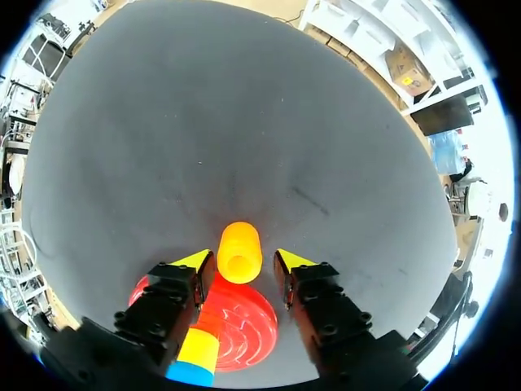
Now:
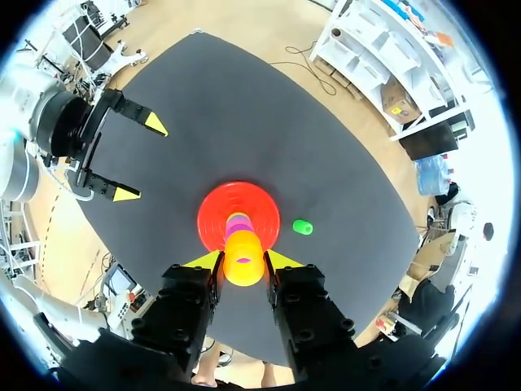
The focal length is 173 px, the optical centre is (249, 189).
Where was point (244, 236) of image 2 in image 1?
moved
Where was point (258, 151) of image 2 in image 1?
[207, 191]
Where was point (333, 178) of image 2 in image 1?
[382, 220]
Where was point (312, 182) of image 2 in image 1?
[343, 240]
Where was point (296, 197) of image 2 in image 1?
hidden
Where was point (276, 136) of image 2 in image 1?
[250, 141]
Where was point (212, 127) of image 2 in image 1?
[113, 148]
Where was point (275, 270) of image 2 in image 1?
on the gripper
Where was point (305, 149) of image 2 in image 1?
[329, 165]
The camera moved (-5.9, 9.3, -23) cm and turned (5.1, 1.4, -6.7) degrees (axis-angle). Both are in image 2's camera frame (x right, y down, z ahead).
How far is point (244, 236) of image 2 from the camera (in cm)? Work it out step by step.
Match in image 1: it moved, so can't triangulate
Depth by eye ≈ 13.2 cm
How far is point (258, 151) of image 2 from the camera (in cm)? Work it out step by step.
Match in image 1: (207, 191)
Lens distortion: small
With the camera's turn undone = (207, 191) rotated by (-5.1, -1.4, 6.7) degrees = (201, 201)
Parallax in x = 201 − 258 = -57 px
Pixels from centre = 201 − 249 = -48 px
Depth = (focal length × move right − pixels from centre × move ahead) ÷ parallax = (173 × (-5.9) − (-48) × (-23)) ÷ (-57) = (-1020.7 − 1104) ÷ (-57) = -2124.7 ÷ (-57) = 37.3 cm
